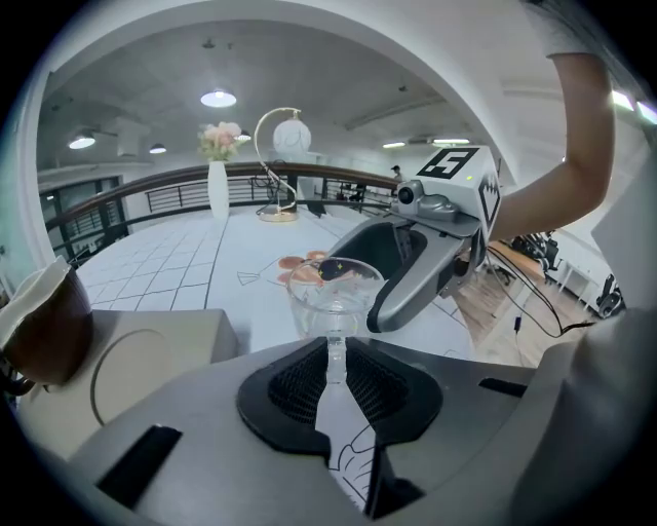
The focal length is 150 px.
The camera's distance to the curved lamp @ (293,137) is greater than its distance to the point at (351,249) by 23.0 centimeters.
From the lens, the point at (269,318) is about 16.2 centimeters away.
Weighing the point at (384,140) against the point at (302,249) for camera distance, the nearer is the point at (302,249).
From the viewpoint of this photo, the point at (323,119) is 403.8 centimeters away.
